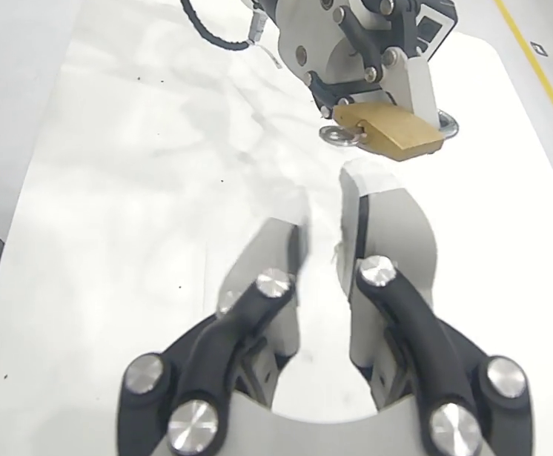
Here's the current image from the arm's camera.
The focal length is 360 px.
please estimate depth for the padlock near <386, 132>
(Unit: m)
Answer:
around 0.152 metres
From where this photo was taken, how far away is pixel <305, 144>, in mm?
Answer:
around 354 millimetres
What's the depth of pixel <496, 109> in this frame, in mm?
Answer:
around 460 millimetres
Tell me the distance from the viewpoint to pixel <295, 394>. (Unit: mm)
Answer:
around 257 millimetres
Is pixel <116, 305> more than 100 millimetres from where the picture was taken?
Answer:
yes
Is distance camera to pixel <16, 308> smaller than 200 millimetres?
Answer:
no
